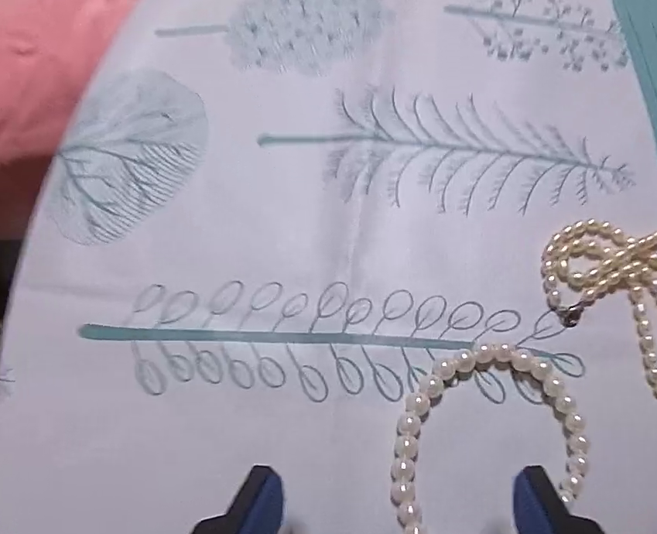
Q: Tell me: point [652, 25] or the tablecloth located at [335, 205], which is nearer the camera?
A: tablecloth located at [335, 205]
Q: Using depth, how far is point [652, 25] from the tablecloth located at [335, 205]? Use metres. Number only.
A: 0.239
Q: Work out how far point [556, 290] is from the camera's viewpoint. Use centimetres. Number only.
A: 15.6
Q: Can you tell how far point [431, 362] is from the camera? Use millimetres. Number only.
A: 153
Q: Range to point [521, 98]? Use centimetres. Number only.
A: 19.5
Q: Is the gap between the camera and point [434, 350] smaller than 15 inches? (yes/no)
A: yes
